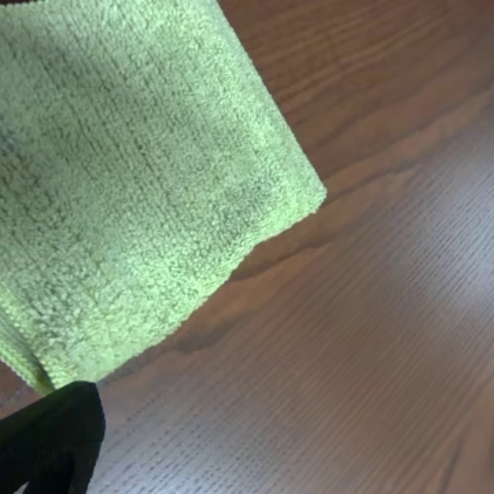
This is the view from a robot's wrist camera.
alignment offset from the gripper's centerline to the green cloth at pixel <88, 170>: Left 7.6 cm and up 2.7 cm.
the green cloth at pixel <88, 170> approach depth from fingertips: 8.4 cm.
